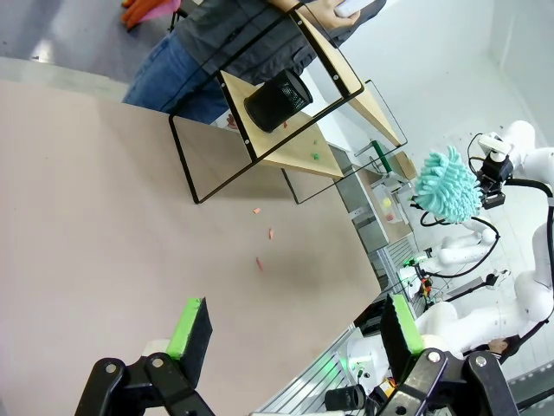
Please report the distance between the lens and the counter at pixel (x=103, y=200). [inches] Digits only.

16.9

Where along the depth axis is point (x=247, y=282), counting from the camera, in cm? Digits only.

60.9

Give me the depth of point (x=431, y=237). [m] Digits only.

3.711

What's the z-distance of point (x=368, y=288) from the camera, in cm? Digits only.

110.6

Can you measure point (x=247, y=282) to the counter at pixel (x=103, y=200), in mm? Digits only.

313

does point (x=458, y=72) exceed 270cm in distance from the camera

yes

